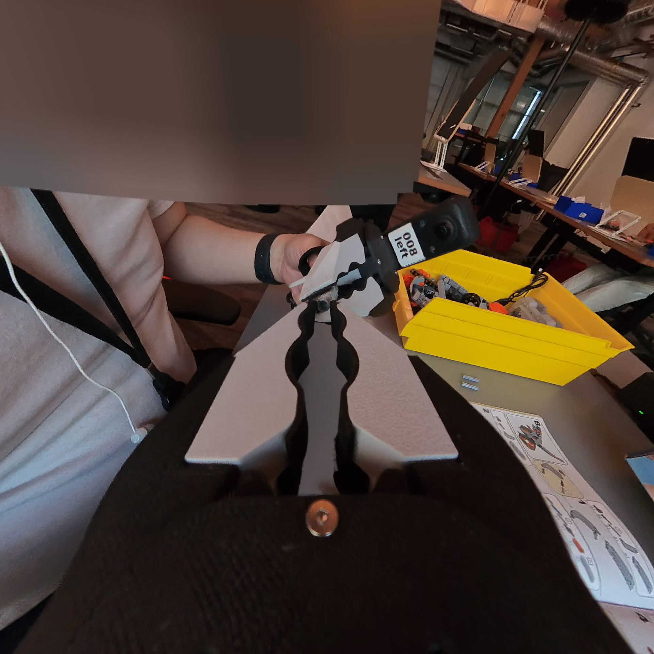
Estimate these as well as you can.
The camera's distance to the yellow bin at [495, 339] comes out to 37.5 cm.
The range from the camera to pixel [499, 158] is 456.4 cm.
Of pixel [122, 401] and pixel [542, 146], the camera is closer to pixel [122, 401].
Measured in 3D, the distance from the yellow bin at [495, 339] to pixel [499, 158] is 570.1 cm.
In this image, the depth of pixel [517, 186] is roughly 292.0 cm.
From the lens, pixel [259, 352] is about 9.8 cm away.
